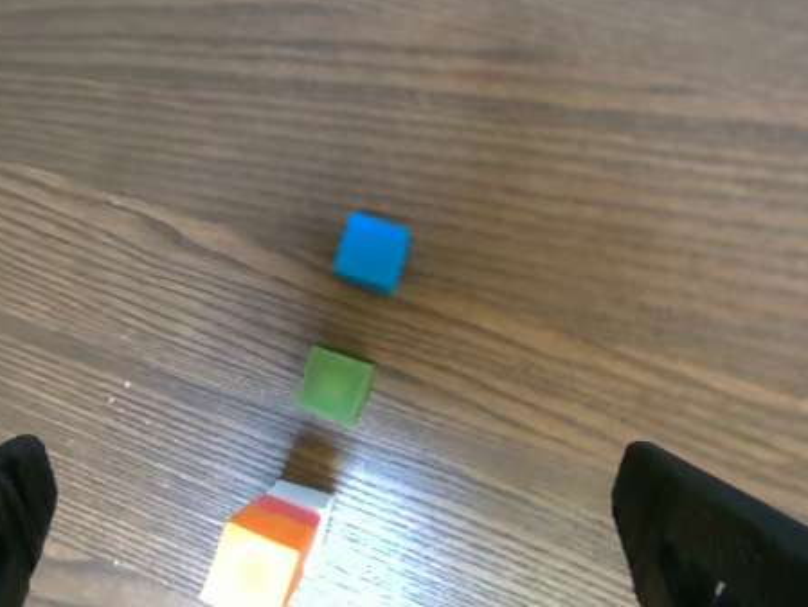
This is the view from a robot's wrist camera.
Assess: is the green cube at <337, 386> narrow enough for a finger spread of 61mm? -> yes
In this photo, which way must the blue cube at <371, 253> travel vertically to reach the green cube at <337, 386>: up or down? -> down
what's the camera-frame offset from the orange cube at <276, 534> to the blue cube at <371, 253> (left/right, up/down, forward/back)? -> right 35mm, then up 96mm, then forward 51mm
